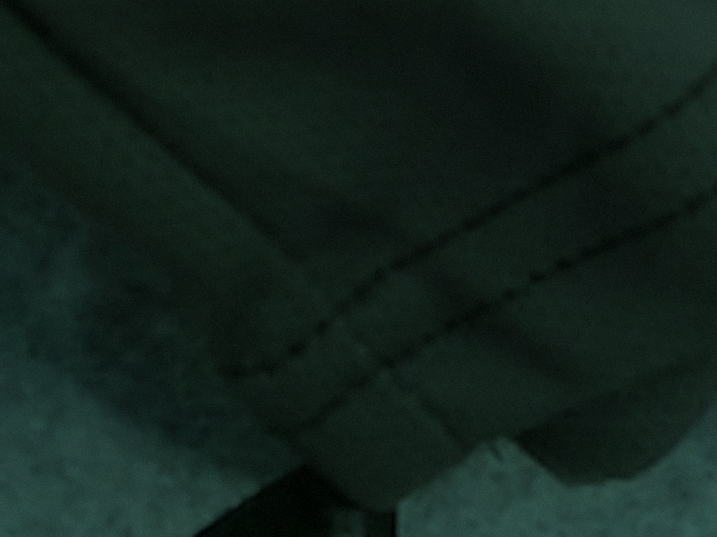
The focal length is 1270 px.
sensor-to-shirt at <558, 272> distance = 0.097 metres
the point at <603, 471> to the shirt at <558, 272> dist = 0.027 metres
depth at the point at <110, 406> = 0.129 metres
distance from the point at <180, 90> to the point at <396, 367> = 0.028 metres
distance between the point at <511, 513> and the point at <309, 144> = 0.044 metres
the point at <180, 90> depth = 0.101 metres
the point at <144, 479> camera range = 0.130 metres
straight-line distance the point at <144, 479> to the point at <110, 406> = 0.008 metres
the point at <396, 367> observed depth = 0.105 metres
